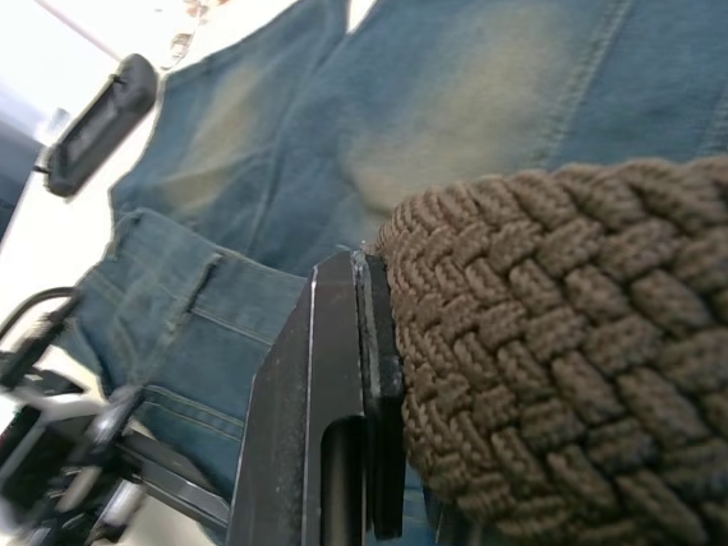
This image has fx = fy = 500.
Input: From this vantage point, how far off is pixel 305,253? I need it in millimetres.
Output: 309 mm
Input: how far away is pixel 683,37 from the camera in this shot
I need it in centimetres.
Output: 21.4 cm
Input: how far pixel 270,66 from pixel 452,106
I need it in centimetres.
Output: 23.0 cm
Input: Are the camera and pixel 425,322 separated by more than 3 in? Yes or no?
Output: no
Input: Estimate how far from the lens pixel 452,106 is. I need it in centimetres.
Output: 29.4 cm
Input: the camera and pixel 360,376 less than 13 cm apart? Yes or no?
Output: yes
